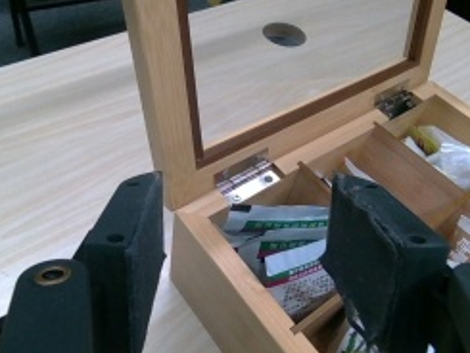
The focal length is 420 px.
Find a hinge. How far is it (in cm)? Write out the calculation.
Pixel: (242, 181)
Endpoints: (238, 164), (254, 192)
Span in pixels = √((254 - 238)² + (192 - 164)²) = 32 px
Physical span ≈ 1.8 cm
Depth = focal length · physical span / span in pixels = 420 · 1.8 / 32 = 23.6 cm
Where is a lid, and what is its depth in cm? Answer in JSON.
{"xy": [265, 68], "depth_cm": 22.5}
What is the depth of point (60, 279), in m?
0.071
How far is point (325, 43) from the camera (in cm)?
24.5
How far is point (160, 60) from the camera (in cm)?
17.1
